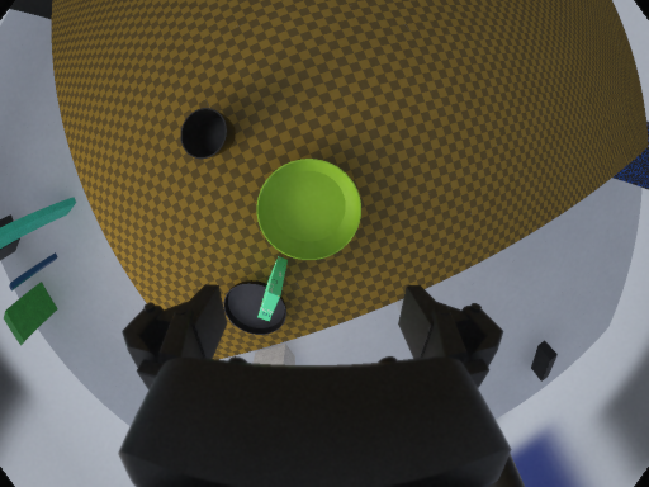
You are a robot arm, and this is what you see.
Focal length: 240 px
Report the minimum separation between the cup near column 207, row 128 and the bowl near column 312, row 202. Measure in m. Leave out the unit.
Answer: 0.06
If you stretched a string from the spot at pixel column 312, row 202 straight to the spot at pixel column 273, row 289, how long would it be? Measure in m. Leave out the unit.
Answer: 0.11
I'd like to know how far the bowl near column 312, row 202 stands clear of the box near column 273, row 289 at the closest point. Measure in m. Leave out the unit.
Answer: 0.02
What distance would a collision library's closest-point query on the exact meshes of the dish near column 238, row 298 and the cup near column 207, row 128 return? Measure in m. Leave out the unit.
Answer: 0.17
